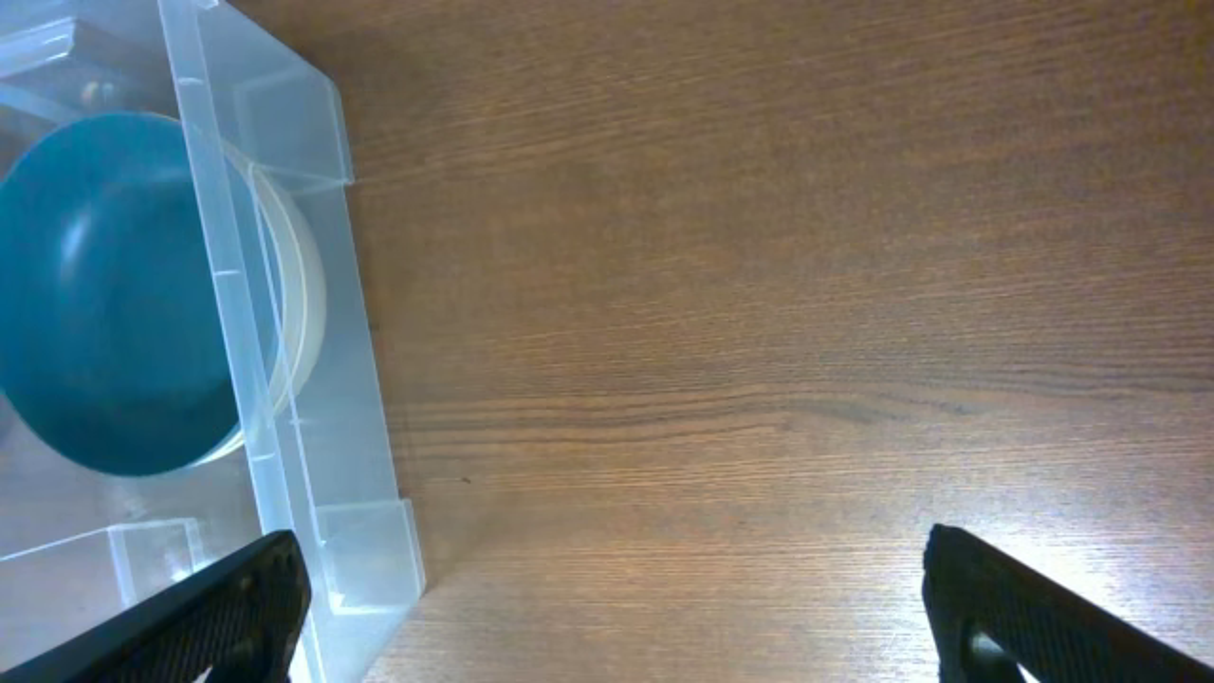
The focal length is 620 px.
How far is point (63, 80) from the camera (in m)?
0.37
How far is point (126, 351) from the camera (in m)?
0.40
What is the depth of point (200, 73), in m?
0.26
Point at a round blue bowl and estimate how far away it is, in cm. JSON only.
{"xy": [116, 382], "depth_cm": 39.3}
